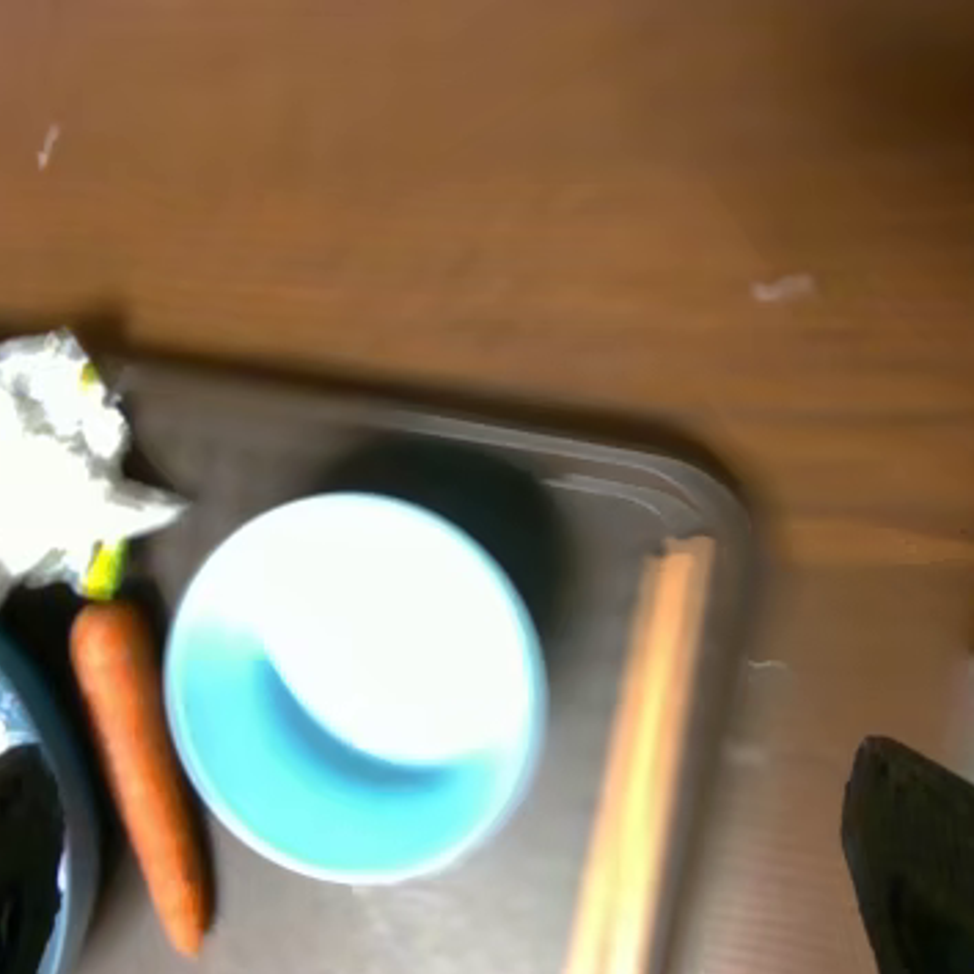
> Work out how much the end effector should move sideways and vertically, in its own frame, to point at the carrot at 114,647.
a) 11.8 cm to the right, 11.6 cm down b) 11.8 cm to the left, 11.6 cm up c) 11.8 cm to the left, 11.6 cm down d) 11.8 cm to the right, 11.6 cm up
c
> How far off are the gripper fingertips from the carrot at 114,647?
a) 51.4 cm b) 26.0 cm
b
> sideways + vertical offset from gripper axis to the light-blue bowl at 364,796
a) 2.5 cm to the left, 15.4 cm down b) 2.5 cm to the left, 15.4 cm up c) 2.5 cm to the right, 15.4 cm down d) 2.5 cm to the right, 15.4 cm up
a
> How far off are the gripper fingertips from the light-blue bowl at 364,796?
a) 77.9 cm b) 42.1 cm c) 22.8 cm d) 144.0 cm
c
